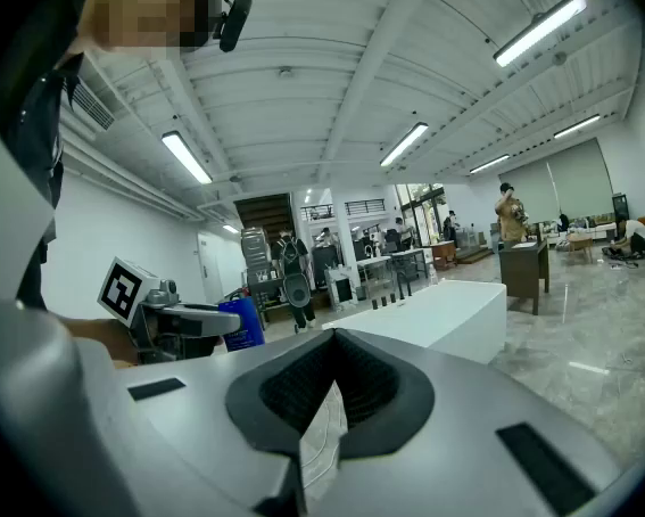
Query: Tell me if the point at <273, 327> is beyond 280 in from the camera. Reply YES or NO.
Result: NO
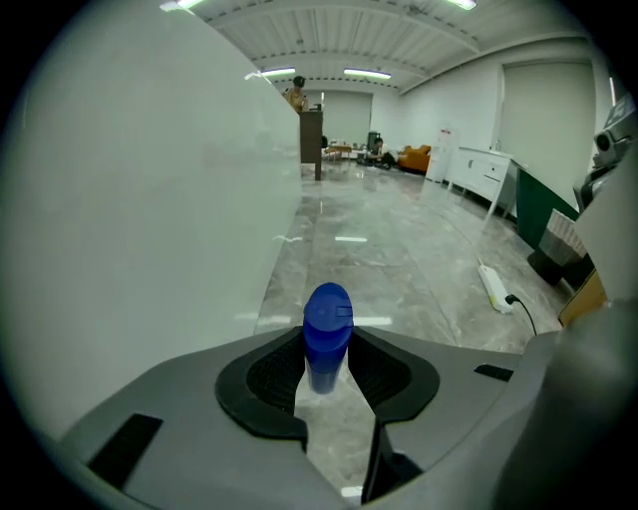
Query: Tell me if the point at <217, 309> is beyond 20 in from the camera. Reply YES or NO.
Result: NO
